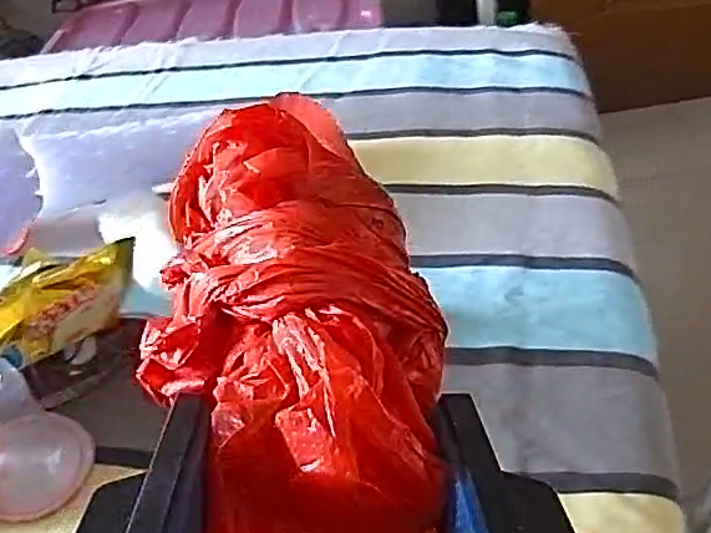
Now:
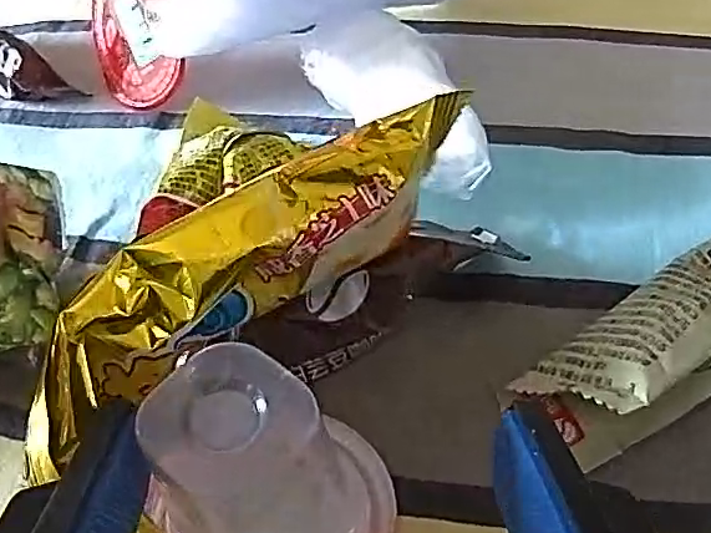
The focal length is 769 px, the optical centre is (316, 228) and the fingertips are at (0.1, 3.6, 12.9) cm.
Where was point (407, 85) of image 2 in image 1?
[143, 236]
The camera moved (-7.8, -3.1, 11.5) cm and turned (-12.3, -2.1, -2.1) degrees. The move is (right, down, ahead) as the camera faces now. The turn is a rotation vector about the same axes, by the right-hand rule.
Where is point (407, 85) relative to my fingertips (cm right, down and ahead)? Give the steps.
Same point in image 1: (143, 236)
Lens distortion: small
Without the rotation = (143, 236) rotated by (12.3, 2.1, 2.1) degrees = (172, 63)
Parallax in x = 172 - 407 = -235 px
Pixels from centre = 172 - 316 = -144 px
Depth = (focal length · move right - pixels from centre · move ahead) / parallax = (769 · (-7.8) - (-144) · 11.5) / (-235) = (-5998.2 - (-1656)) / (-235) = -4342.2 / (-235) = 18.5 cm
Right of the camera = (x - centre x) · depth / focal length = (407 - 316) · 18.5 / 769 = 2.2 cm
Down from the camera = (y - centre y) · depth / focal length = (85 - 228) · 18.5 / 769 = -3.4 cm
Offset = (right, down, depth) - fingertips = (2.2, -3.4, 18.5) - (0.1, 3.6, 12.9) = (2.1, -7.0, 5.6) cm
Between the fingers? no
